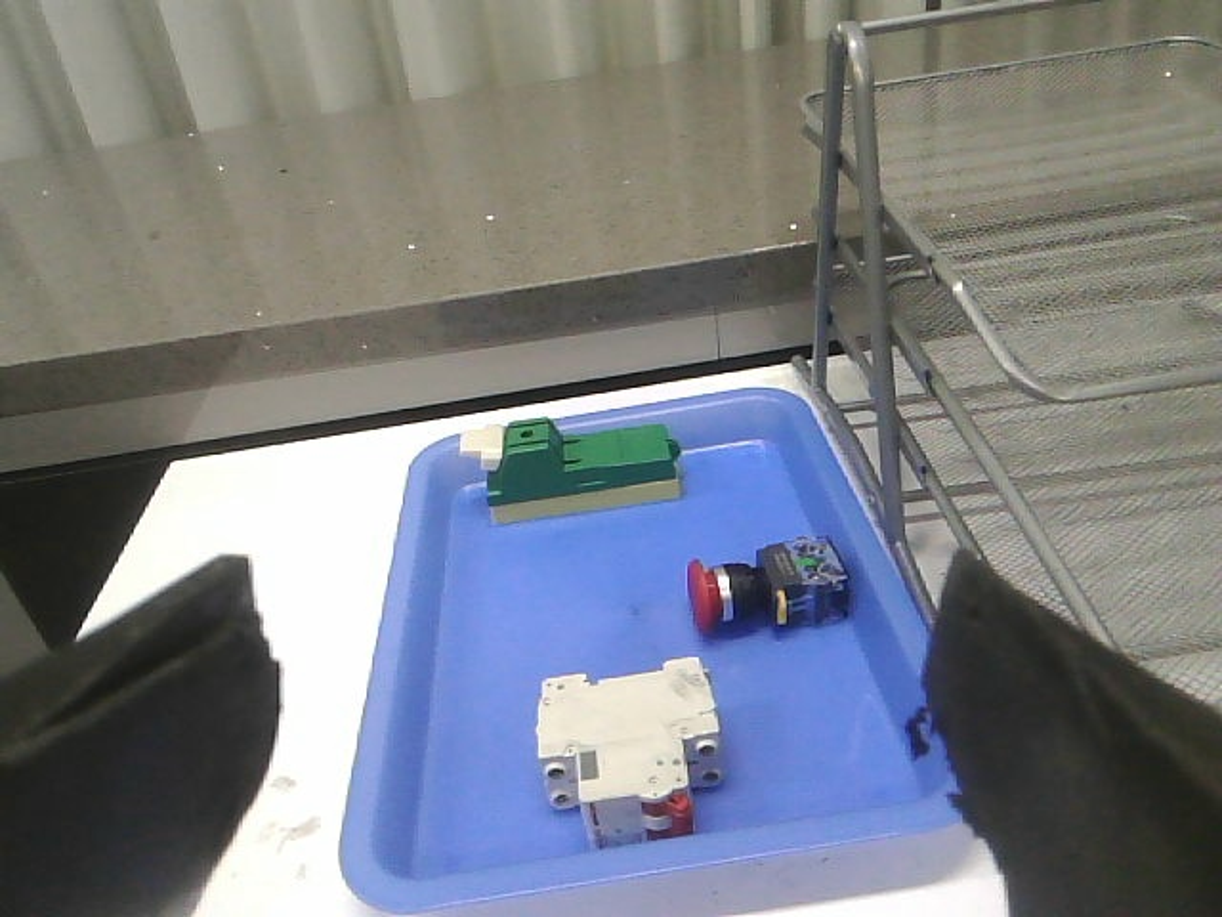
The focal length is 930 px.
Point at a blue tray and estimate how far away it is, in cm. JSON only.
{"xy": [493, 610], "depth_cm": 51.6}
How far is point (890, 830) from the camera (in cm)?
34.9
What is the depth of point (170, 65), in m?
1.168
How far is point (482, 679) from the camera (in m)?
0.474
